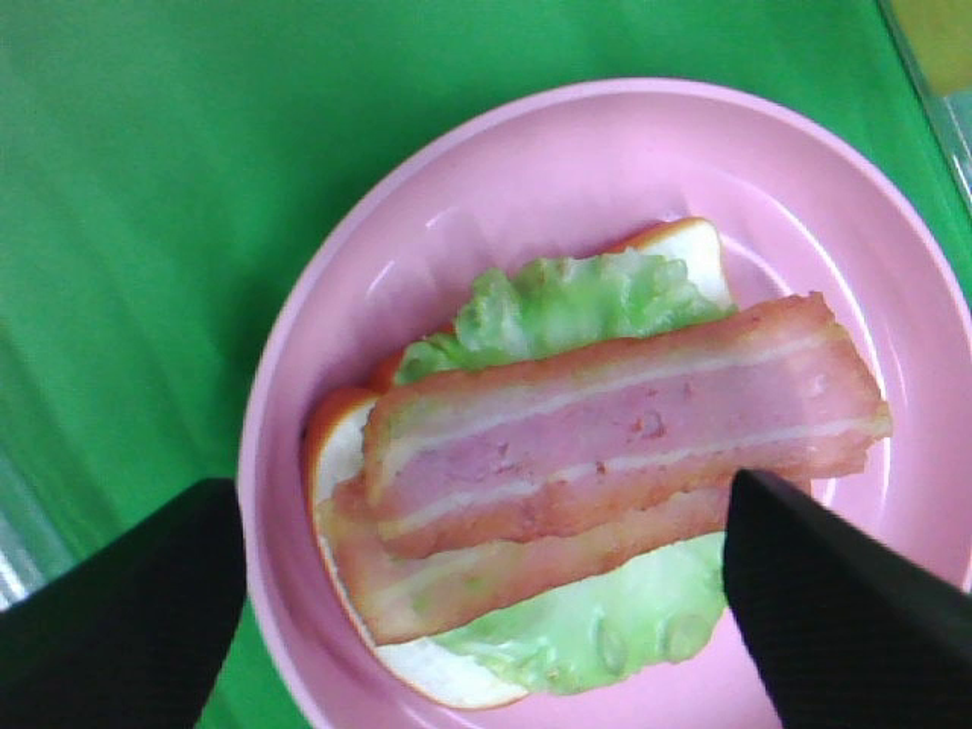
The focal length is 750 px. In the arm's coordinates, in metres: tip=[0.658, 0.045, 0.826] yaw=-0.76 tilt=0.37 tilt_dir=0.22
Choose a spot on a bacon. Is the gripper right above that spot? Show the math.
Bacon: pixel (521, 451)
Spot straight below the gripper: (424, 448)
Offset right in the image ~ 0.024 m
Offset up in the image ~ -0.002 m
Image right, in the arm's axes = (cos(yaw), sin(yaw)) = (cos(-0.76), sin(-0.76)) = (0.725, -0.689)
Image up, in the arm's axes = (-sin(yaw), cos(yaw)) = (0.689, 0.725)
Move = offset right * image right + offset up * image up = 0.024 * (0.725, -0.689) + (-0.002) * (0.689, 0.725) = (0.016, -0.018) m
Target = tip + move = (0.658, 0.045) + (0.016, -0.018) = (0.674, 0.027) m
Distance to move = sqrt(0.016**2 + (-0.018)**2) = 0.024 m
Lined up (within 0.02 m)? 0.024 >= 0.02, so no
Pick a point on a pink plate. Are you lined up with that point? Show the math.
Pink plate: pixel (562, 170)
Spot straight below the gripper: (424, 448)
Offset right in the image ~ 0.040 m
Offset up in the image ~ 0.071 m
Image right, in the arm's axes = (cos(yaw), sin(yaw)) = (cos(-0.76), sin(-0.76)) = (0.725, -0.689)
Image up, in the arm's axes = (-sin(yaw), cos(yaw)) = (0.689, 0.725)
Move = offset right * image right + offset up * image up = 0.040 * (0.725, -0.689) + 0.071 * (0.689, 0.725) = (0.078, 0.024) m
Target = tip + move = (0.658, 0.045) + (0.078, 0.024) = (0.736, 0.069) m
Distance to move = sqrt(0.078**2 + 0.024**2) = 0.082 m
Lined up (within 0.02 m)? 0.082 >= 0.02, so no
